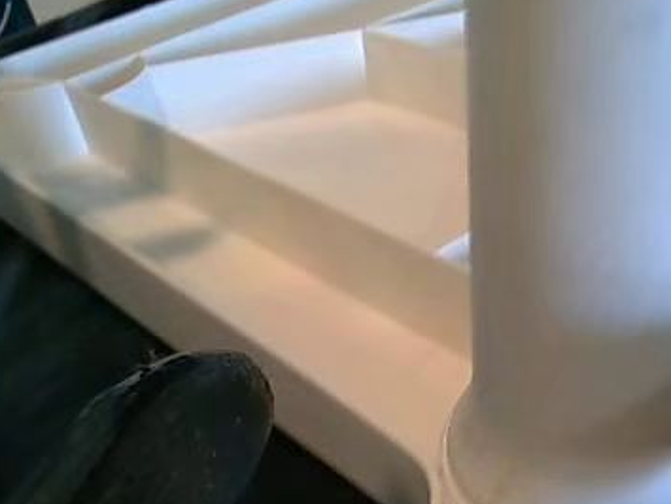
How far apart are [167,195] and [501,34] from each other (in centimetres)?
21.1

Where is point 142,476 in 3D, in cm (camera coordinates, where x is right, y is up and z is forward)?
(-1.7, -2.1, 7.1)

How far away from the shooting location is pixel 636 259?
0.261 ft

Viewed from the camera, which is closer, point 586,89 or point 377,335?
point 586,89

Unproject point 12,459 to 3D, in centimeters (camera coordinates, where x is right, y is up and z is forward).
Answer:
(-8.1, -5.3, 20.0)

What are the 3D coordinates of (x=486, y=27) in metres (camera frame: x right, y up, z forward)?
(0.016, 0.024, 0.080)

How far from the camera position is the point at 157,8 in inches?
13.20

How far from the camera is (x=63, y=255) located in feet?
0.883

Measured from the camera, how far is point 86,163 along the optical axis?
315 mm

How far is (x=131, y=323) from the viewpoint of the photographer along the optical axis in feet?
0.769

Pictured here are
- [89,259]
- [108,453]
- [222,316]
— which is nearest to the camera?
[108,453]

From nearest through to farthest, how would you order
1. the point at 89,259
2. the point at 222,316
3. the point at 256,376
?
the point at 256,376 → the point at 222,316 → the point at 89,259

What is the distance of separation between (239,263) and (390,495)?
3.83 inches

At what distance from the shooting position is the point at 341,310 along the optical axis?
0.193 meters

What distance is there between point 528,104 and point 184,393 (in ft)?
0.157

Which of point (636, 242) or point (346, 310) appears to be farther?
point (346, 310)

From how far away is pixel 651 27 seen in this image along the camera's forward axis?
7.0 cm

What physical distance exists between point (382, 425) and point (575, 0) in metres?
0.090

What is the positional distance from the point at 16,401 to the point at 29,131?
0.431ft

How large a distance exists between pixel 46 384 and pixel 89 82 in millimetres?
144

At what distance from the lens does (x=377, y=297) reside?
0.620 feet

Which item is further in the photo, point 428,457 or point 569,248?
point 428,457

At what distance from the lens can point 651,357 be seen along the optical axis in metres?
0.085
